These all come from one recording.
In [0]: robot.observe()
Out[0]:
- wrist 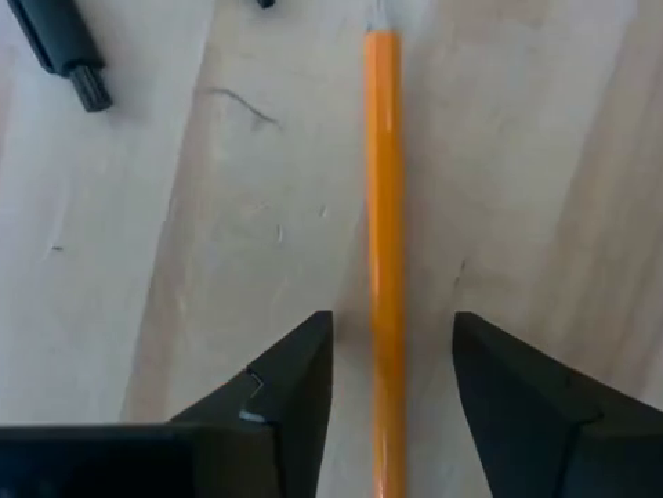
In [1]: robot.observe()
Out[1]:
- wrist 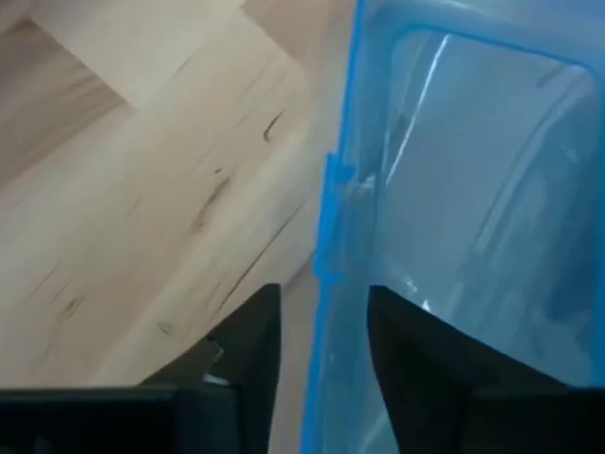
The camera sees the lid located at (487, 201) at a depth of 171 mm.
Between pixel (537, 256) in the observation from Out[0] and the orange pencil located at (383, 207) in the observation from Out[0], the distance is 38 mm.
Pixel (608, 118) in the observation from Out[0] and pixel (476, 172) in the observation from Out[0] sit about 30 mm from each other.
